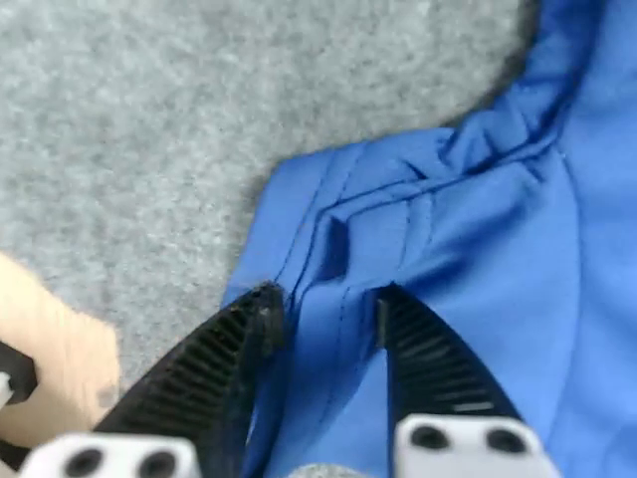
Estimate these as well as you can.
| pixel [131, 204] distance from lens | 4 inches |
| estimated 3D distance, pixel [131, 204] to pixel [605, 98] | 4 inches |
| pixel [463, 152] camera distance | 4 inches |
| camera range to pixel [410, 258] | 4 inches |
